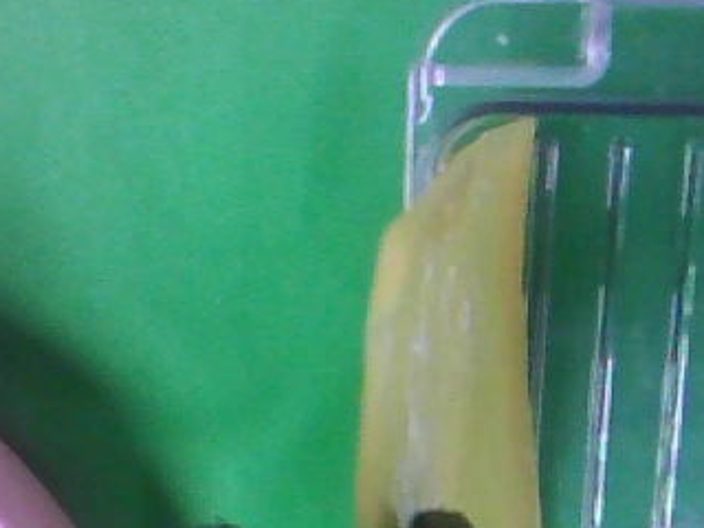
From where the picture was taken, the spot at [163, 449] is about 194 mm away.
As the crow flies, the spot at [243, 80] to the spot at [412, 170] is 31 mm.
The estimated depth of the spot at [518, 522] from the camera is 170 mm.
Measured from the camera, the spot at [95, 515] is 198 mm away.
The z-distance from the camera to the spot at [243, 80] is 178 mm.
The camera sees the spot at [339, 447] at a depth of 190 mm.
